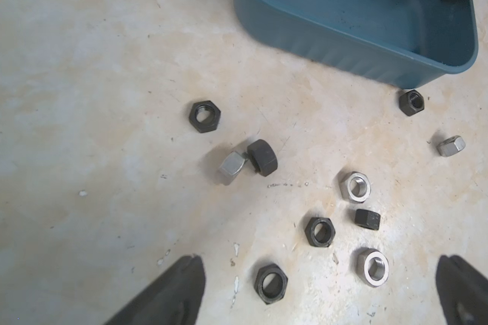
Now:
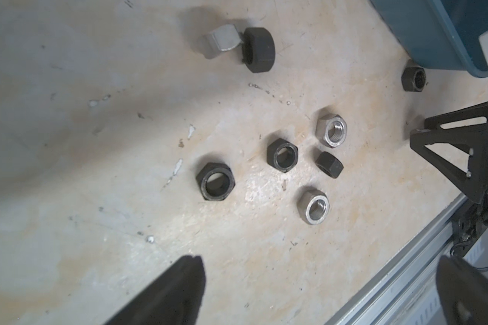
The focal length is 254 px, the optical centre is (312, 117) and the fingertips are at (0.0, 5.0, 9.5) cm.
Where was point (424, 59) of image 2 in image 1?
[410, 83]
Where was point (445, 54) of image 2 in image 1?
[420, 71]
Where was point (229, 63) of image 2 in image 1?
[246, 178]
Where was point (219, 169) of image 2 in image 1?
[268, 270]
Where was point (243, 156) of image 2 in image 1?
[286, 249]
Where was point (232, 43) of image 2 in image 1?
[239, 165]
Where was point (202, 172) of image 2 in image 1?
[257, 279]
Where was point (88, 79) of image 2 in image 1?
[152, 245]
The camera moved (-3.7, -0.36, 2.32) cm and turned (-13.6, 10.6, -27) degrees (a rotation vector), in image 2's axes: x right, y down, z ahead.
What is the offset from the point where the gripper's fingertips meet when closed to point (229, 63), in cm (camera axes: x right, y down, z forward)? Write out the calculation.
Same point in image 1: (246, 178)
Lens distortion: small
Corrected for the turn = (246, 178) rotated by (13.6, -10.6, 27) degrees = (187, 71)
Parallax in x = 187 - 229 = -42 px
Pixels from centre = 187 - 312 = -125 px
Depth = (focal length * move right - pixels from centre * move ahead) / parallax = (254 * (-3.7) - (-125) * 2.32) / (-42) = (-939.8 - (-290)) / (-42) = -649.8 / (-42) = 15.5 cm
Right of the camera ≈ -5.1 cm
Down from the camera ≈ -3.1 cm
Offset = (right, down, depth) - fingertips = (-5.1, -3.1, 15.5) - (0.0, 5.0, 9.5) = (-5.1, -8.1, 6.0) cm
Between the fingers? no
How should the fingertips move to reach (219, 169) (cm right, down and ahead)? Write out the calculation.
Same point in image 1: (268, 270)
Lens distortion: small, but non-square pixels can throw off triangulation
Depth by eye ≈ 15.7 cm
Right of the camera ≈ -5.7 cm
Down from the camera ≈ 3.0 cm
Offset = (right, down, depth) - fingertips = (-5.7, 3.0, 15.7) - (0.0, 5.0, 9.5) = (-5.7, -2.0, 6.2) cm
Between the fingers? no
